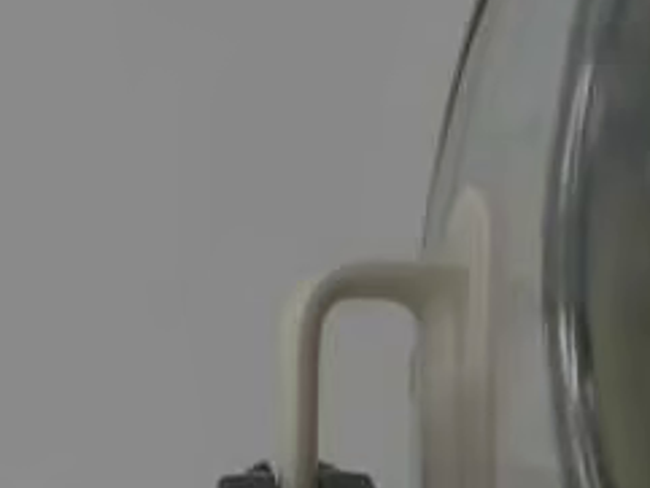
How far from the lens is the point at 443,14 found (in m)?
0.542

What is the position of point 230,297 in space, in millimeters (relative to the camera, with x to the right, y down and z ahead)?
(-55, 31, 510)

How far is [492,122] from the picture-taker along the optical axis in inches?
21.08

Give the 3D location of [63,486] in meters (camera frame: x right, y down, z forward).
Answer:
(-0.148, 0.137, 0.488)

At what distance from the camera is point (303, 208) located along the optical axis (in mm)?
520

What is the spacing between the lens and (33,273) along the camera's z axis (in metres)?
0.503

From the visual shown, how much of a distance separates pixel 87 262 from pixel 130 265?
0.082 feet

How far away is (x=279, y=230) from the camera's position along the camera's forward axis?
0.518 metres

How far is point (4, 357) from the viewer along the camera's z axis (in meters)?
0.496

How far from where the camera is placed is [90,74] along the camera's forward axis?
0.516m

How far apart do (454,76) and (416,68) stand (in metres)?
0.024

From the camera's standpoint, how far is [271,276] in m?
0.515

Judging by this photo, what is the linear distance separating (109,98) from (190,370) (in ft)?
0.545

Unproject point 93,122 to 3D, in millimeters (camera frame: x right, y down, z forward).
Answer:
(-137, -71, 514)

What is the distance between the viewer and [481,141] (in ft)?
1.754
